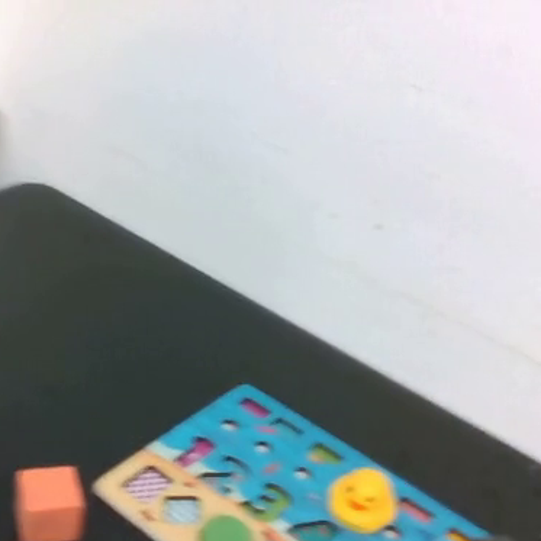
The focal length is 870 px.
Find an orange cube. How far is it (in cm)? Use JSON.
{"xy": [48, 502], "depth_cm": 56.6}
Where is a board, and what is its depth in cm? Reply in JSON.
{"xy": [218, 415], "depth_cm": 70.9}
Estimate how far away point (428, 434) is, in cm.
73.6
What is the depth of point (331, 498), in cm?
64.3
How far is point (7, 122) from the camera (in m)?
1.006
